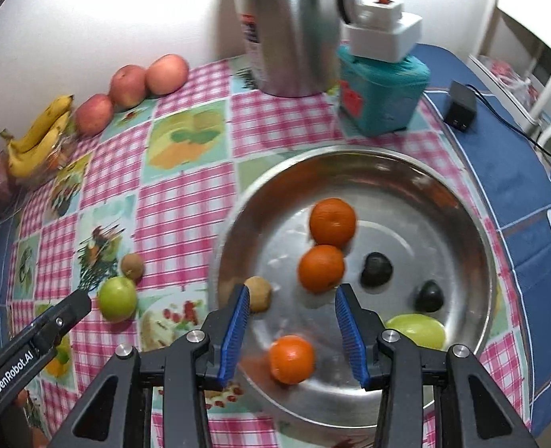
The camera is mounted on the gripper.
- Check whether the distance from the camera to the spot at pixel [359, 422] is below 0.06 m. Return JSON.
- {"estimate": false}
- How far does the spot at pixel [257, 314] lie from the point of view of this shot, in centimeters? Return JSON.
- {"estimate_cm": 18.9}
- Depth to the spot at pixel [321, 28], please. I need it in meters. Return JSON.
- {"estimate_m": 0.206}
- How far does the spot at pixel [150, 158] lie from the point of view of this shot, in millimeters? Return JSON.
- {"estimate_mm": 278}
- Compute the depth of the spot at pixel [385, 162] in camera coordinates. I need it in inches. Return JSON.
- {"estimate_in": 7.8}
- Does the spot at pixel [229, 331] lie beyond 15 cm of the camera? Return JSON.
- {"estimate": false}
